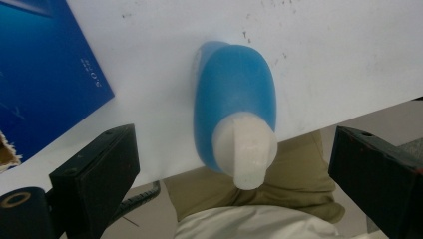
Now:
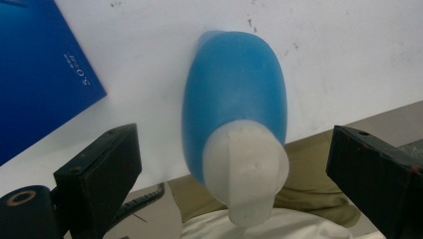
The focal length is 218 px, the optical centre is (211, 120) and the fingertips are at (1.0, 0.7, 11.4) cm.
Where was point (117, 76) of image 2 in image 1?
[125, 79]
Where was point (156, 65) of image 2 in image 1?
[161, 70]
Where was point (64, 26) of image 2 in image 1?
[79, 33]
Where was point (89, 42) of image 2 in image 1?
[100, 48]
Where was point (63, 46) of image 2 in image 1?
[79, 51]
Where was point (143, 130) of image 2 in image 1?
[148, 129]
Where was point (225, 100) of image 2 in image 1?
[229, 96]
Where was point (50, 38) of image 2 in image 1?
[69, 44]
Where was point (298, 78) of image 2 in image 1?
[287, 83]
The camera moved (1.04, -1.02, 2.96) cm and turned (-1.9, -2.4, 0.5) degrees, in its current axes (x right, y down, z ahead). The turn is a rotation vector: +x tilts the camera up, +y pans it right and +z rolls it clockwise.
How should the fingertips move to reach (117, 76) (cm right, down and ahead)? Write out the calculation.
Same point in image 1: (125, 79)
Lens distortion: small
With the camera's turn undone = (125, 79) rotated by (1.9, 2.4, -0.5) degrees = (134, 73)
Shift in x = 134 - 117 = 17 px
Pixels from centre = 134 - 211 = -77 px
Depth = (focal length * move right - pixels from centre * move ahead) / shift = (218 * 1.04 - (-77) * 2.96) / 17 = (226.72 - (-227.92)) / 17 = 454.64 / 17 = 26.7 cm
Right of the camera ≈ -11.7 cm
Down from the camera ≈ -5.5 cm
Offset = (right, down, depth) - fingertips = (-11.7, -5.5, 26.7) - (1.0, 0.7, 11.4) = (-12.7, -6.2, 15.3) cm
Would the fingertips close on that exact spot? no
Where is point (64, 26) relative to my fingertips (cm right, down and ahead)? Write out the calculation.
Same point in image 1: (79, 33)
Lens distortion: small
With the camera's turn undone = (79, 33) rotated by (1.9, 2.4, -0.5) degrees = (89, 28)
Shift in x = 89 - 64 = 25 px
Pixels from centre = 89 - 211 = -122 px
Depth = (focal length * move right - pixels from centre * move ahead) / shift = (218 * 1.04 - (-122) * 2.96) / 25 = (226.72 - (-361.12)) / 25 = 587.84 / 25 = 23.5 cm
Right of the camera ≈ -16.1 cm
Down from the camera ≈ -10.3 cm
Offset = (right, down, depth) - fingertips = (-16.1, -10.3, 23.5) - (1.0, 0.7, 11.4) = (-17.1, -11.0, 12.1) cm
Would the fingertips close on that exact spot? no
